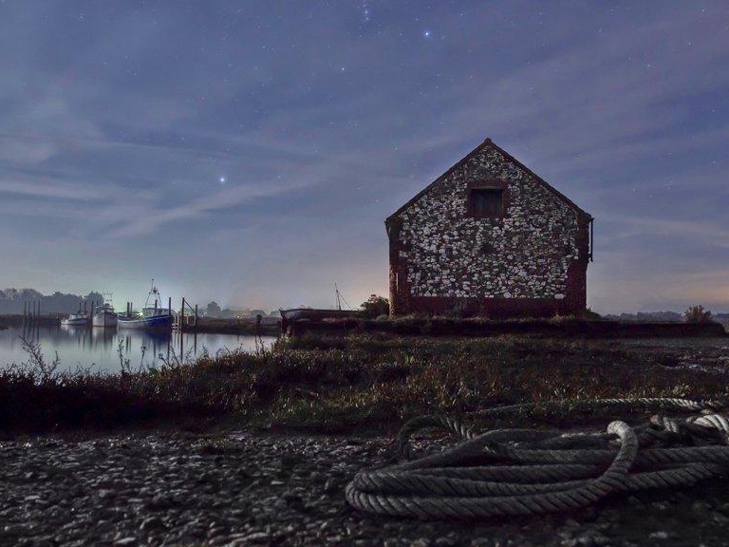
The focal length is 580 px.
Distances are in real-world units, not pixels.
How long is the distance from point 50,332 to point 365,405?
82512 millimetres

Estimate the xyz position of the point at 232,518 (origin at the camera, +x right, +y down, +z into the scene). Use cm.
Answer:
(-78, 144, 340)

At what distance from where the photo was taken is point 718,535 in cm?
297

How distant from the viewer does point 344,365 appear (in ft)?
38.5

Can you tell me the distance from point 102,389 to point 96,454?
4.05 meters

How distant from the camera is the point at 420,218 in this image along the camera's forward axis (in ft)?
84.8

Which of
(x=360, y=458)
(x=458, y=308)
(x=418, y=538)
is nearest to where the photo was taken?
(x=418, y=538)

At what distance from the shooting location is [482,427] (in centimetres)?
603

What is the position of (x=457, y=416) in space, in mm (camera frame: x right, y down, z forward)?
(1056, 1611, 6555)

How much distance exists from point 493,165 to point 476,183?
116 centimetres

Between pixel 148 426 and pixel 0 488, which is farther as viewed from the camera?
pixel 148 426

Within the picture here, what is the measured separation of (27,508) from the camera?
3779mm

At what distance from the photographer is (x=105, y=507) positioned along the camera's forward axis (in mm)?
3708

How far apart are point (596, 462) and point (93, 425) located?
6649 millimetres

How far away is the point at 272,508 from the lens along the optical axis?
3.53m

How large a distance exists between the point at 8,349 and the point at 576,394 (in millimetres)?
41095

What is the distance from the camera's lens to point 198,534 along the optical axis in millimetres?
3223

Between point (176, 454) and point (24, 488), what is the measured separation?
119cm

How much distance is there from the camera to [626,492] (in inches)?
137

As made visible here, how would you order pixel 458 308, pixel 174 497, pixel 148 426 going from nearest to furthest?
1. pixel 174 497
2. pixel 148 426
3. pixel 458 308

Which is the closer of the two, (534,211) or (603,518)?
(603,518)

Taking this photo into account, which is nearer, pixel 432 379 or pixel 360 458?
pixel 360 458

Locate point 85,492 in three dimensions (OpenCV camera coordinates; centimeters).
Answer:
(-193, 152, 402)
